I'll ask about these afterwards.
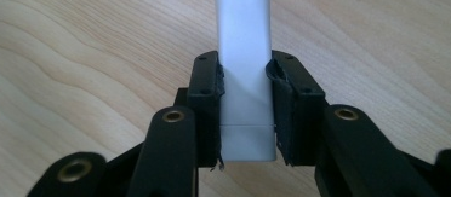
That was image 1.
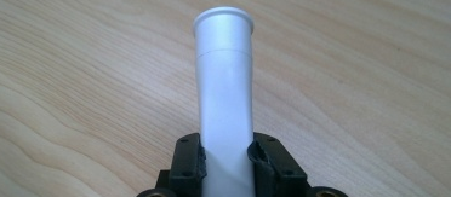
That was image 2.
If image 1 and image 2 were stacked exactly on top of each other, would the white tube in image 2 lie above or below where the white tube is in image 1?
below
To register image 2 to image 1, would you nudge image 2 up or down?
up
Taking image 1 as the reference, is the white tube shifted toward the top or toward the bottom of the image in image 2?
toward the bottom
